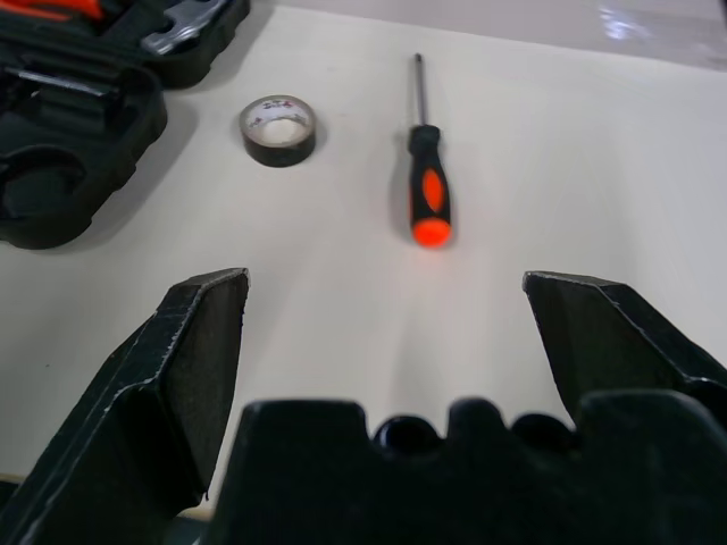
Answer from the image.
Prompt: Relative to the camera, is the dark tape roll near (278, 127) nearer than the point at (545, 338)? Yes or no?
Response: no

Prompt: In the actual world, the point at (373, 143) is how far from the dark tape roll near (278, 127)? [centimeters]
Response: Just about 6.2 cm.

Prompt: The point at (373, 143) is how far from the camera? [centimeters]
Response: 29.5 cm.

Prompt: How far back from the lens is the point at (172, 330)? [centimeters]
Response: I'd say 6.5 cm.

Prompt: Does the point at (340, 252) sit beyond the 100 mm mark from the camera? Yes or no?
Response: yes

